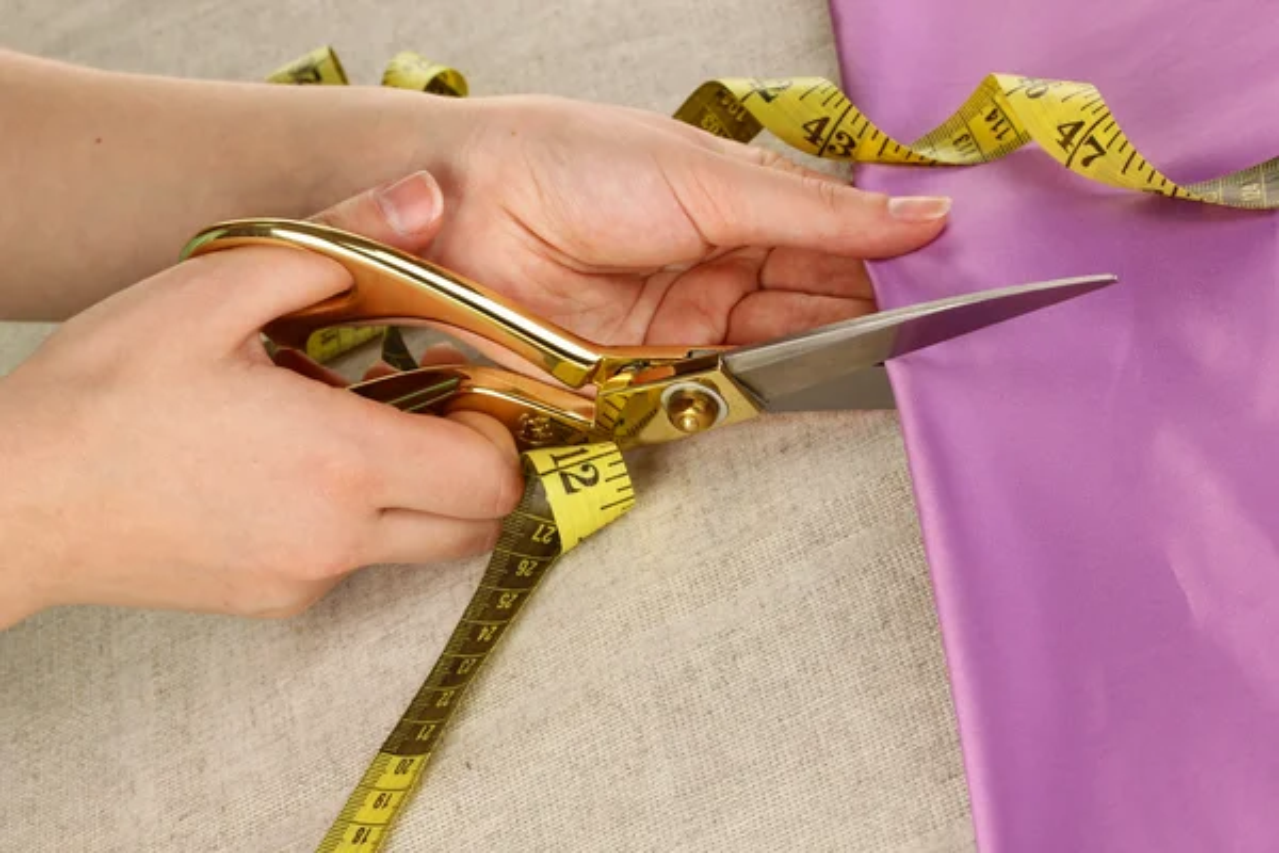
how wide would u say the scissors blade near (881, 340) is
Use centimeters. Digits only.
2.2
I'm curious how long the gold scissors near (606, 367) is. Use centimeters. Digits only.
23.2
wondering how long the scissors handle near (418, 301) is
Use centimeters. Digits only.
12.5
